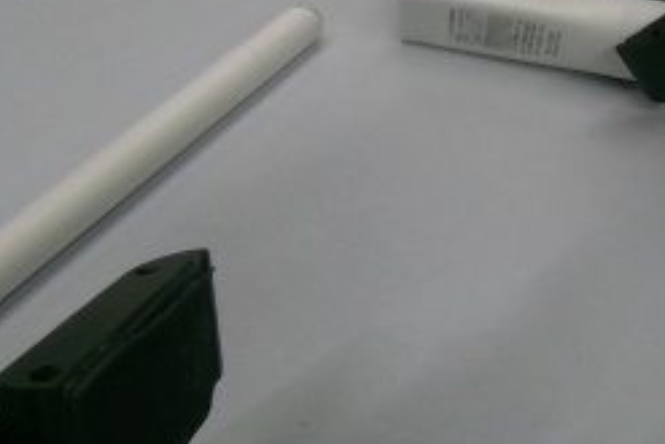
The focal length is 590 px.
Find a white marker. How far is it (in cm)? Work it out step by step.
Location: (95, 187)
Edges: (65, 178), (98, 220)
Span in the image = √((98 - 65)² + (220 - 178)²) = 53 px
Physical span ≈ 1.3 cm
Distance = focal length × physical span / span in the image = 590 × 1.3 / 53 = 14.5 cm
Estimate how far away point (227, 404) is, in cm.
12.6
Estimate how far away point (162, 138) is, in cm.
15.4
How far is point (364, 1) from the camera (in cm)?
20.5
